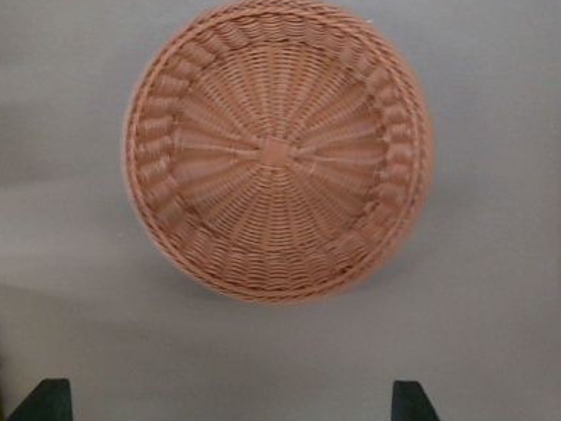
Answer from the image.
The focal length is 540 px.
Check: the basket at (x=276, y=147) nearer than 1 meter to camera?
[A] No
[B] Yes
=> B
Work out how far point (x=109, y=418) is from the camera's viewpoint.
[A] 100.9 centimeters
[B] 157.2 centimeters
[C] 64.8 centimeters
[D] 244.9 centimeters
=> C
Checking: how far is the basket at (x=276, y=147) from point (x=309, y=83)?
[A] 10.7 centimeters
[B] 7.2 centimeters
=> B
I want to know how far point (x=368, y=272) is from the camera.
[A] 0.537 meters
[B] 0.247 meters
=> A
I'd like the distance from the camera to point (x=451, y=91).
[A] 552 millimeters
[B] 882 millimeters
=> A
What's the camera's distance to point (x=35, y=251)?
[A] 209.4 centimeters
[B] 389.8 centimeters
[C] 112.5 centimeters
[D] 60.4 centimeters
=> D
